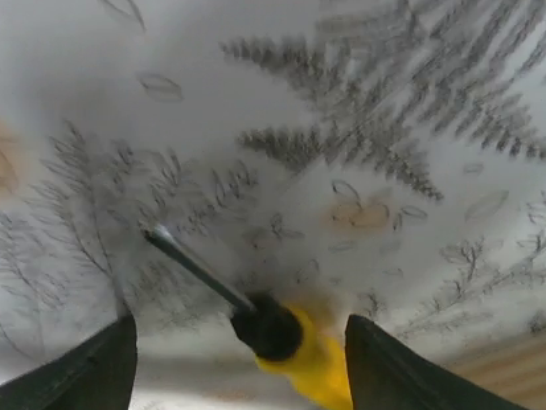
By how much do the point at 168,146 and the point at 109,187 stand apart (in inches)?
0.62

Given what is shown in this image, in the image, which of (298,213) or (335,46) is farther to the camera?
(298,213)

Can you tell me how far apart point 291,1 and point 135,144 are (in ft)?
0.12

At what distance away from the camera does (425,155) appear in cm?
10.4

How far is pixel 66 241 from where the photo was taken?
4.37 inches

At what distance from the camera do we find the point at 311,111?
0.09 metres

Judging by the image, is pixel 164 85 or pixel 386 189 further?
pixel 386 189

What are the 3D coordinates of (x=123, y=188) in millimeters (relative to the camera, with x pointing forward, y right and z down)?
(100, -29, -3)

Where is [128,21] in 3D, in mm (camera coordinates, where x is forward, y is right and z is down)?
(74, -20, -26)

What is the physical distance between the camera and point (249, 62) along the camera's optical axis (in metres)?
0.08

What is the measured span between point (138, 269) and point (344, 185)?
53mm

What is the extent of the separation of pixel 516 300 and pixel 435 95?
0.10 meters

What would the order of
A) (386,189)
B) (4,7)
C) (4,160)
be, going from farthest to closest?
(386,189)
(4,160)
(4,7)

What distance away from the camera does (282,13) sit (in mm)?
77

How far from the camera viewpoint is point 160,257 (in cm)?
12.0

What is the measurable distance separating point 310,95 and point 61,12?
0.04 meters

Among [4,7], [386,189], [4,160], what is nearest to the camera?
[4,7]

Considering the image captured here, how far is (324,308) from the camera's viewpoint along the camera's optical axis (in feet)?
0.50

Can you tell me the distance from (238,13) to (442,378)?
0.07 meters

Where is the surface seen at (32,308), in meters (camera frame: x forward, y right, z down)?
(0.131, -0.063, 0.027)

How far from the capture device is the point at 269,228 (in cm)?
11.6

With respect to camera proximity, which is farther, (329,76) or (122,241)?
(122,241)

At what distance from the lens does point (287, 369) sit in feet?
0.46
